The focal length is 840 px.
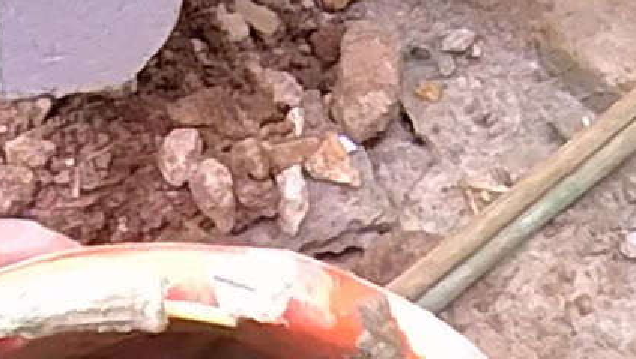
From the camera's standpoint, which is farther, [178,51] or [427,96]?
[427,96]

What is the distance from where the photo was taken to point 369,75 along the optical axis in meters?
0.62

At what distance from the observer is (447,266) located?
0.57m

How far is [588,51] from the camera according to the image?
0.65m

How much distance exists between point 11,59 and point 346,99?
10.13 inches

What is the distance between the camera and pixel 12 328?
0.848 ft

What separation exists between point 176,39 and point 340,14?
17.3 centimetres

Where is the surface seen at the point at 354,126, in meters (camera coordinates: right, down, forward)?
(0.027, -0.039, 0.616)

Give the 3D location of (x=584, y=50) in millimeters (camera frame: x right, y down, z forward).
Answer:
(207, -101, 649)

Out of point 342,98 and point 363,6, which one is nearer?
point 342,98

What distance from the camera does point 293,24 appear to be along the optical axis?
0.67 metres

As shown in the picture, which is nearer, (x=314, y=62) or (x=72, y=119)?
(x=72, y=119)

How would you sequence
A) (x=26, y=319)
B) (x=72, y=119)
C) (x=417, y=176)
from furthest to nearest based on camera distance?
1. (x=417, y=176)
2. (x=72, y=119)
3. (x=26, y=319)

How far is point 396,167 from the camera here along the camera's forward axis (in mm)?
657

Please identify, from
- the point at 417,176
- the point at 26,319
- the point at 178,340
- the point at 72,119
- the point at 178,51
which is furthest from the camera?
the point at 417,176

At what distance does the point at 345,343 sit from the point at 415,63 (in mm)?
422

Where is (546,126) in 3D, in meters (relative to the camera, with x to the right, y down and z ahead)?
(0.177, -0.041, 0.648)

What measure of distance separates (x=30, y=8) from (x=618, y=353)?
422mm

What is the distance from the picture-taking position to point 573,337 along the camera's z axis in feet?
1.87

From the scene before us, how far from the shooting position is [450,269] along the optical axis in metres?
0.57

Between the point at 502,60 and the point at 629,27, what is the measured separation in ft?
0.34

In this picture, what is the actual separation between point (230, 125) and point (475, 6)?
256mm

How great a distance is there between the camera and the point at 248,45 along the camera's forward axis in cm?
62.7
